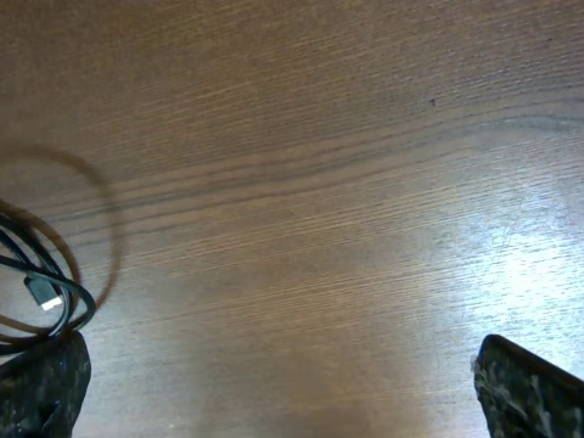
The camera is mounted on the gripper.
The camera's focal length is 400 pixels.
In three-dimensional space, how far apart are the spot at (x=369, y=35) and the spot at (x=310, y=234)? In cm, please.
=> 11.9
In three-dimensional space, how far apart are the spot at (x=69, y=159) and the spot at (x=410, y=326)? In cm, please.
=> 25.2
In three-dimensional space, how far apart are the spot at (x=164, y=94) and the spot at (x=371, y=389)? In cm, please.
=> 25.6
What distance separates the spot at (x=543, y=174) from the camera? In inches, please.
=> 9.2
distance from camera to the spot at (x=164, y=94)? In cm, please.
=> 22.3
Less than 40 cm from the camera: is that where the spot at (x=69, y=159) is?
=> Yes
